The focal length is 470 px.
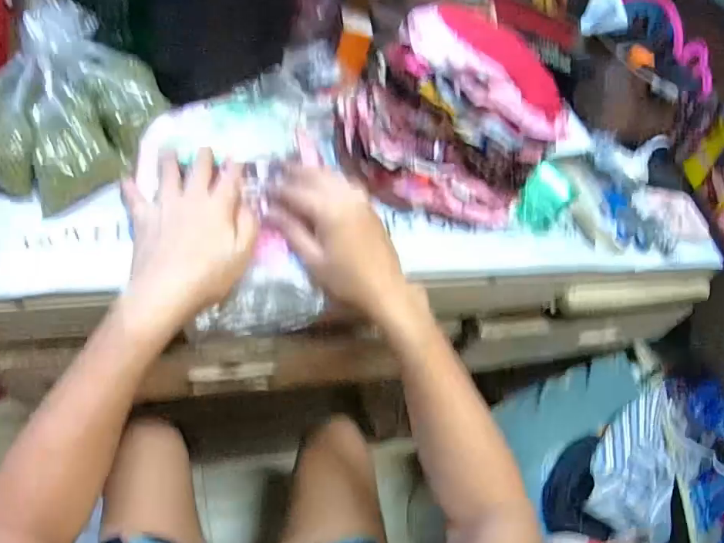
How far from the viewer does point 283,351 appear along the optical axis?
0.444 m

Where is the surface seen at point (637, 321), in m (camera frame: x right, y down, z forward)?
(0.429, 0.063, 0.634)

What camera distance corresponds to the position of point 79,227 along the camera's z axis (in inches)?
13.01

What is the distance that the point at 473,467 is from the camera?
13.15 inches

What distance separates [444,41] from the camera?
362 mm

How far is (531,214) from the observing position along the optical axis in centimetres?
48.6

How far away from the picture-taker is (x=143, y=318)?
11.00 inches

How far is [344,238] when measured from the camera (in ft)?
1.098

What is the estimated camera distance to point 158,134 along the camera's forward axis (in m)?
0.380

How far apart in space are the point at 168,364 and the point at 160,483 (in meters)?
0.180

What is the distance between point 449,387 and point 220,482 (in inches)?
30.23

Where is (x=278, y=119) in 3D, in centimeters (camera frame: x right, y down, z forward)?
(-7.5, -14.6, 43.2)

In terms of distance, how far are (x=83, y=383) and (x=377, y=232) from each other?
232mm

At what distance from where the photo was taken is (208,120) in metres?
0.413

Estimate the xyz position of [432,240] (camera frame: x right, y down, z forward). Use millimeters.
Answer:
(66, -29, 440)
